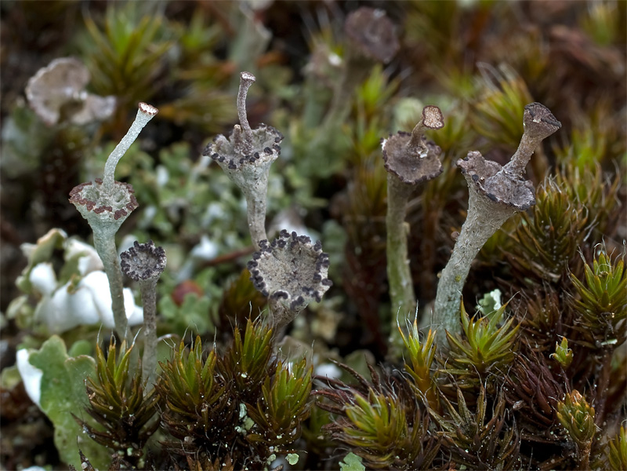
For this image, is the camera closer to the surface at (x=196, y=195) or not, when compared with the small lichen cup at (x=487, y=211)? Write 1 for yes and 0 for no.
0
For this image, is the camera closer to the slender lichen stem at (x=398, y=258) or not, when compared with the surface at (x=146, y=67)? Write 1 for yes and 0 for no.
1
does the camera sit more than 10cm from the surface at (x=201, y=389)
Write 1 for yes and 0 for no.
0
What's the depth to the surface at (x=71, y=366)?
About 9.2cm.
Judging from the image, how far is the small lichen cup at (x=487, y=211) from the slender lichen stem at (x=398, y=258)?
I'd say 1.7cm.
